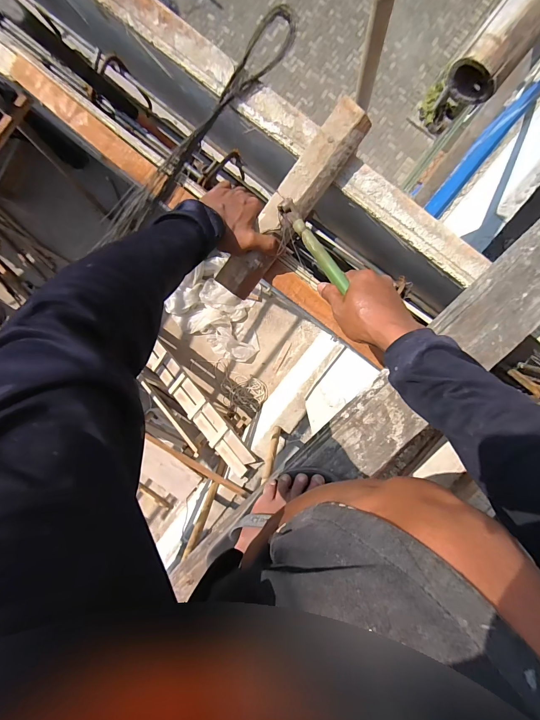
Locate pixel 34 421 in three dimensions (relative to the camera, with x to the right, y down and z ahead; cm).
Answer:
(-12.7, 3.3, 16.9)

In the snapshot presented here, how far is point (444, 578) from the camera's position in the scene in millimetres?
136

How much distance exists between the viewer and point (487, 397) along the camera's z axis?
265 millimetres

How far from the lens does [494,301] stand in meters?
0.438

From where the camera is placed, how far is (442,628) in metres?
0.126

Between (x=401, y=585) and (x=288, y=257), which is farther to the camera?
(x=288, y=257)

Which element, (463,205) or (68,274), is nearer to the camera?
(68,274)

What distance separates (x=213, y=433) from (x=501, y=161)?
9.432 feet

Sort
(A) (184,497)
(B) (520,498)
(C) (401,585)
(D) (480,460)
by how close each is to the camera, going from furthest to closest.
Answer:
(A) (184,497) > (D) (480,460) > (B) (520,498) > (C) (401,585)

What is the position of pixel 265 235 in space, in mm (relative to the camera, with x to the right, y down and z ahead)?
(-7, -174, 431)

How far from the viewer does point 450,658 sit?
0.396 feet

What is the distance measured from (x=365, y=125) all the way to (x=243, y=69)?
19.2 cm

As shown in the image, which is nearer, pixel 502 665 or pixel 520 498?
pixel 502 665

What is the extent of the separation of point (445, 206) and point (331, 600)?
2813mm

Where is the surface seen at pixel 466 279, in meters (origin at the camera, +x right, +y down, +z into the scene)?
(0.297, -0.123, 0.474)

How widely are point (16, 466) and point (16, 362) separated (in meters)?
0.081

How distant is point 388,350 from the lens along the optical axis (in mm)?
327

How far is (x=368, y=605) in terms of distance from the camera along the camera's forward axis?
145 millimetres

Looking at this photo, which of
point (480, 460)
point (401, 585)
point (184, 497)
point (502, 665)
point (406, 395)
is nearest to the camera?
point (502, 665)

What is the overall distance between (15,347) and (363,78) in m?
1.528

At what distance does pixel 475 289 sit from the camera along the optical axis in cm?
44.4

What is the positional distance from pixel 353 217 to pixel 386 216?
16.8 centimetres

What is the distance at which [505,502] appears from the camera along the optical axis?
0.244m
